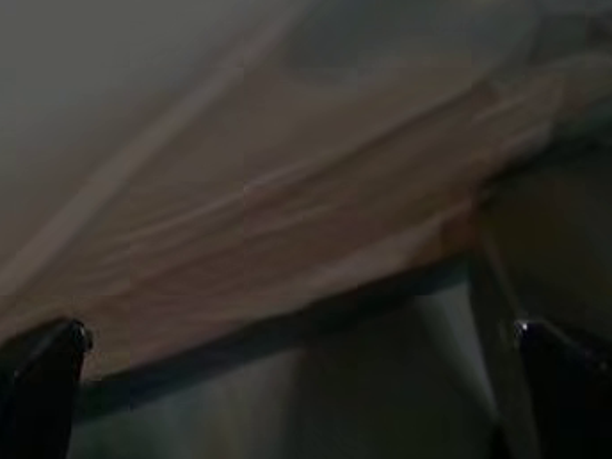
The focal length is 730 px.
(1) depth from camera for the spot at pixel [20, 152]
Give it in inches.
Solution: Roughly 7.0 inches.
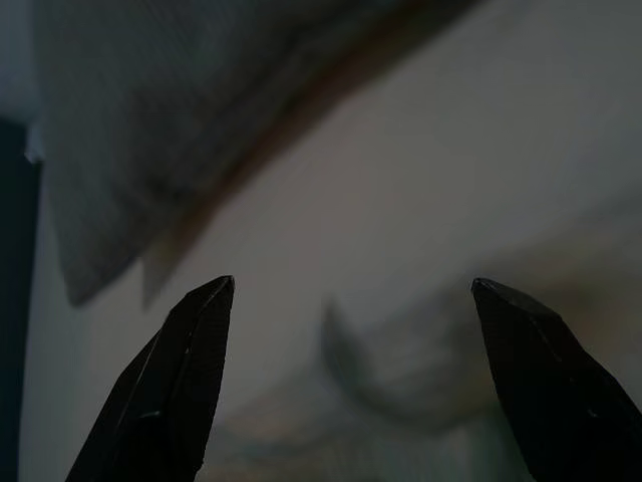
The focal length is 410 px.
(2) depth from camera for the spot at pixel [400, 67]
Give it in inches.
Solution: Roughly 6.2 inches.
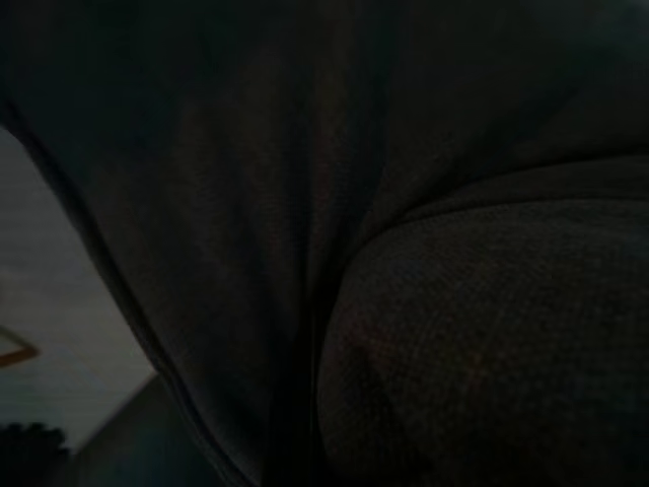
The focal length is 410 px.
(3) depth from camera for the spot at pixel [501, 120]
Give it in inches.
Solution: Roughly 3.7 inches.
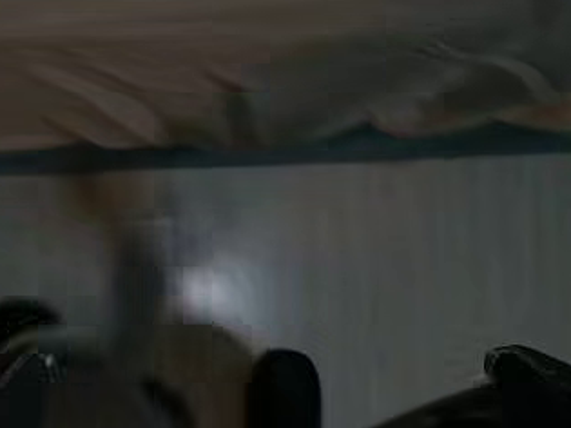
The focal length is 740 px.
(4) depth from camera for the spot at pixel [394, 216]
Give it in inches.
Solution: Roughly 26.5 inches.
